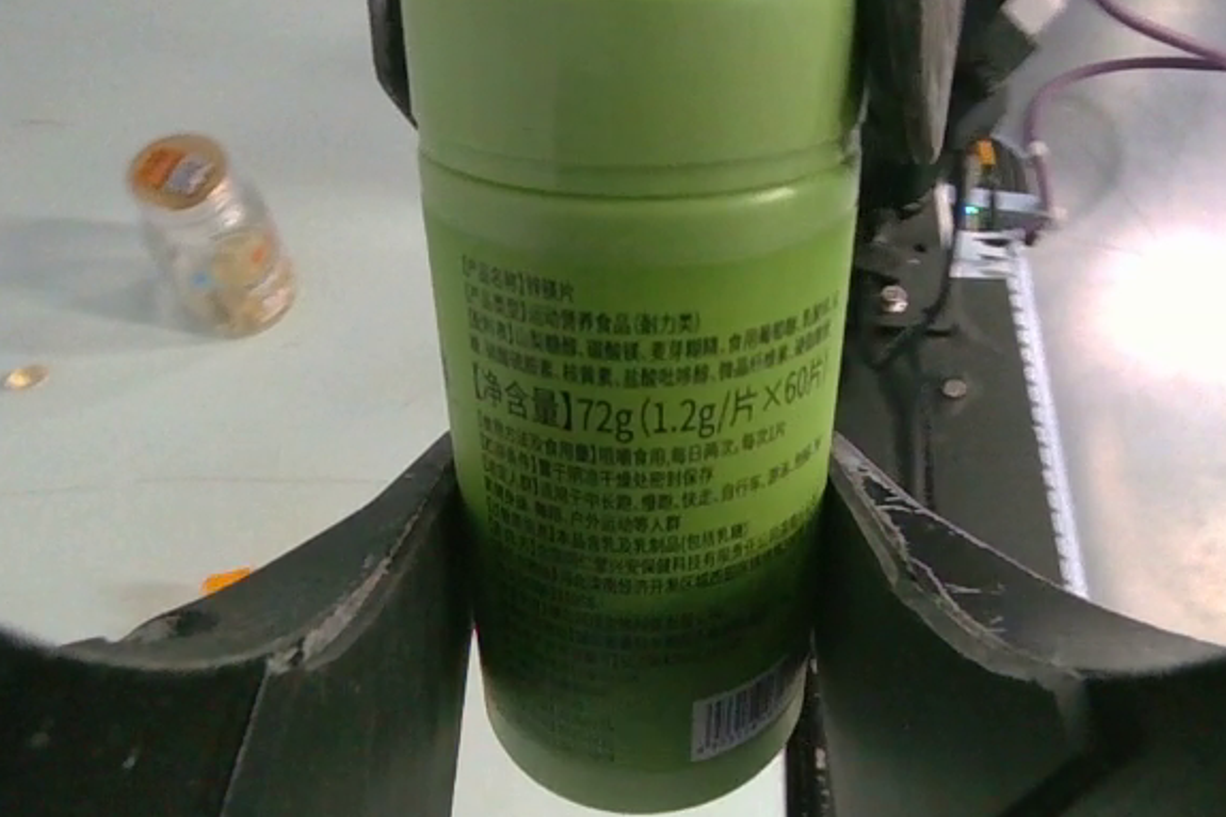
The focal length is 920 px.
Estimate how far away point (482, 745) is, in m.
0.36
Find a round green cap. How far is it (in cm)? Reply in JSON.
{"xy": [642, 58], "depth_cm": 8.6}
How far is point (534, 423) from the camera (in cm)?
10.2
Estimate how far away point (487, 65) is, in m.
0.09
